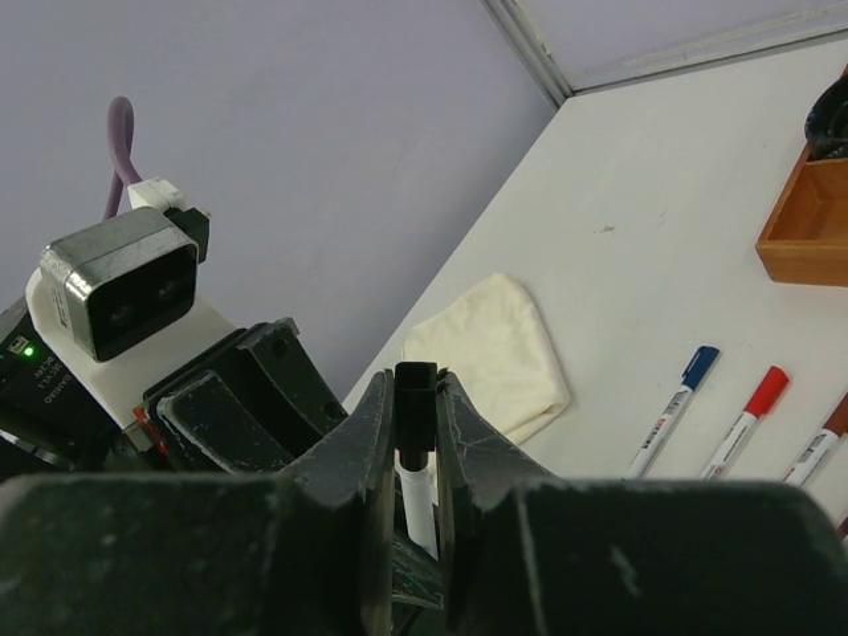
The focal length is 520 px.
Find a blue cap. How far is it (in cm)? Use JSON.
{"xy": [696, 371], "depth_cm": 41.9}
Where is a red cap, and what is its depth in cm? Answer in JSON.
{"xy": [775, 380], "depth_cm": 37.3}
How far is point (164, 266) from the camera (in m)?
0.17
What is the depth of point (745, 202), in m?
0.50
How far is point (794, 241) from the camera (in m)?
0.38
